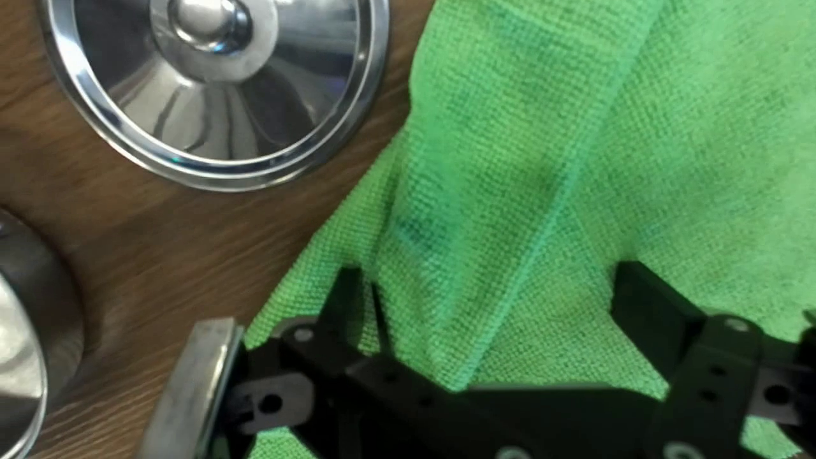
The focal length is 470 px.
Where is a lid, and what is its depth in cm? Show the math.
Location: (217, 71)
Edge pixels: (71, 95), (373, 95)
Apparent span = 373 - 71 = 302 px
True span: about 9.2 cm
Depth = focal length * true span / apparent span = 470 * 9.2 / 302 = 14.3 cm
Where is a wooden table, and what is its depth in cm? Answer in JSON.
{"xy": [160, 255], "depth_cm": 16.3}
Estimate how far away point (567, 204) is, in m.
0.149
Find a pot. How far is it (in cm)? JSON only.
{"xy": [58, 306], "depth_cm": 15.4}
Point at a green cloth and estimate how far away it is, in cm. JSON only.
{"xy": [707, 146], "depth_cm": 14.6}
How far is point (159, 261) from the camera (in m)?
0.163
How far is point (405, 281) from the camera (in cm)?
14.8
